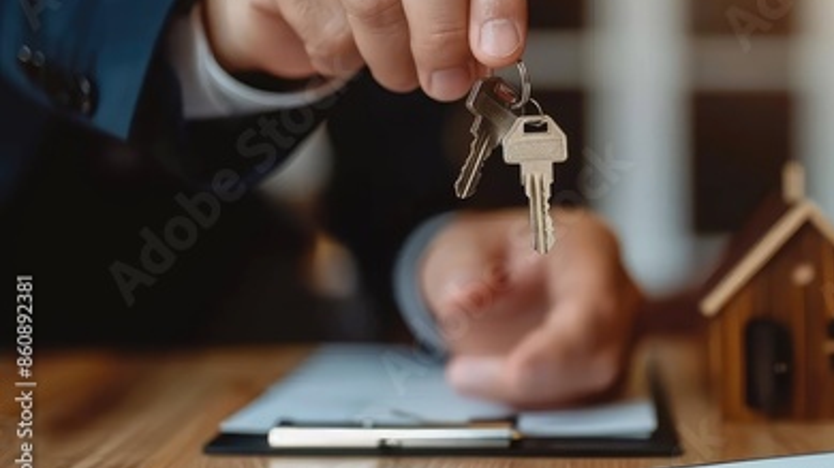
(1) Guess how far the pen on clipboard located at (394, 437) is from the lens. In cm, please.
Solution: Its depth is about 80.6 cm.
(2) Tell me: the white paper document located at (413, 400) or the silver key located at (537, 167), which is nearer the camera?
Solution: Pretty sure it's the silver key.
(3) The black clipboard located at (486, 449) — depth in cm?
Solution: The depth is 79.8 cm.
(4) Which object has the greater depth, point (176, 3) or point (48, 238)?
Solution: Point (48, 238).
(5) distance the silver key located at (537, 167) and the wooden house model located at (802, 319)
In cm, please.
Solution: 21.0 cm
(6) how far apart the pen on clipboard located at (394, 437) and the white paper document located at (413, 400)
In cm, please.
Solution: I'd say 10.3 cm.
